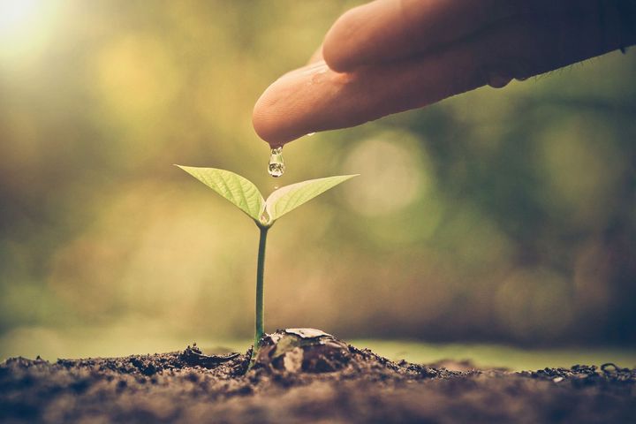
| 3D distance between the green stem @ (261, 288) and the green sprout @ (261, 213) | 2 centimetres |
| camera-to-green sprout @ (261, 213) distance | 17 centimetres |
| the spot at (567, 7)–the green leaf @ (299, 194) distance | 8 centimetres |
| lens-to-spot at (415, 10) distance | 16 centimetres |
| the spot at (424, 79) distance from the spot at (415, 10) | 2 centimetres |
